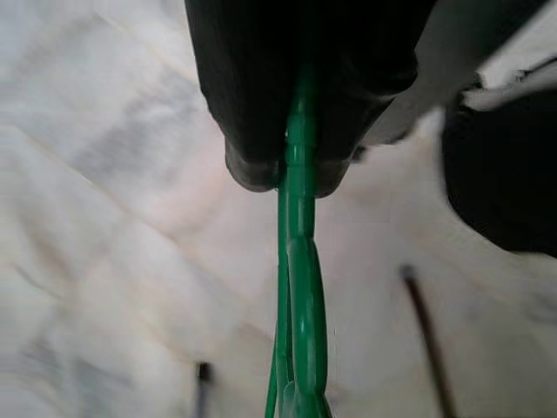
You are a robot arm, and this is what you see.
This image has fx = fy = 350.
From the viewpoint of this photo, pixel column 116, row 21 is 61.8 cm away.
Of pixel column 346, row 147 and pixel column 145, row 80, the one nearer the lens is pixel column 346, row 147.
The z-distance from the camera to pixel column 238, row 284 is 61.0 cm.
Pixel column 346, row 147 and pixel column 145, row 80 are 64.4 cm apart.
